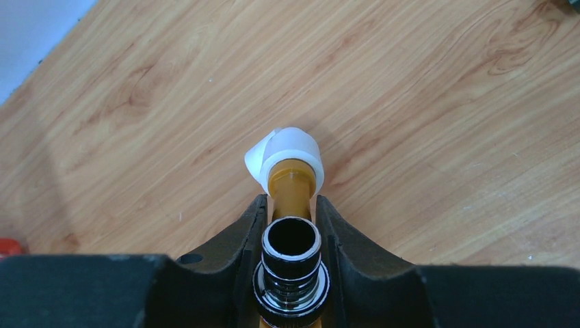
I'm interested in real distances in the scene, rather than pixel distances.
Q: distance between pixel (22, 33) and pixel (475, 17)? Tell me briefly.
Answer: approx 49.9 cm
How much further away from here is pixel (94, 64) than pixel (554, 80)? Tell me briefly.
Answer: Looks like 16.5 cm.
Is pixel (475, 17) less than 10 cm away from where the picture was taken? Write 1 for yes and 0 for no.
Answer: 0
